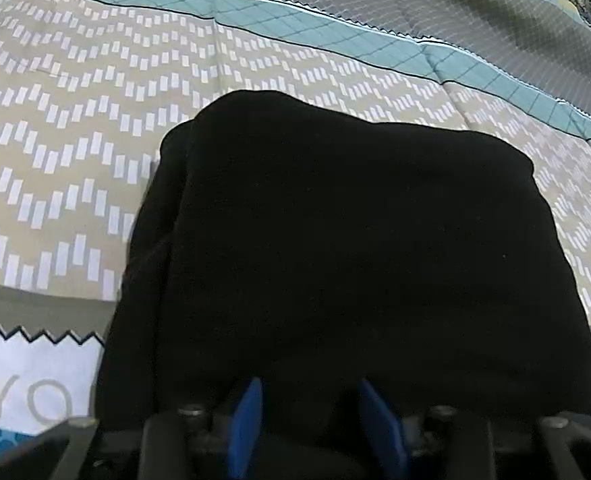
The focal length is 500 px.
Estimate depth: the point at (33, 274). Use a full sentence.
In camera coordinates, the point at (33, 274) has a depth of 17.3cm.
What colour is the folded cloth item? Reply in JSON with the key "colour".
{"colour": "black"}
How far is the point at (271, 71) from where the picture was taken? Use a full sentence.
Looking through the camera, the point at (271, 71) is about 34.9cm away.
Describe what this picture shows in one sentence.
A folded black cloth item lies on a patterned fabric surface, with dark gripper parts with blue strips at the bottom of the view.
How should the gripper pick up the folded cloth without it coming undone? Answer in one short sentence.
Pinch through all the folded layers at an edge and lift slowly.
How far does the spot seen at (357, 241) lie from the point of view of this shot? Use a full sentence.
The spot seen at (357, 241) has a depth from the camera of 17.0cm.
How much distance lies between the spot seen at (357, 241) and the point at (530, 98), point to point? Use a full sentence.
The vector from the spot seen at (357, 241) to the point at (530, 98) has a length of 46.8cm.
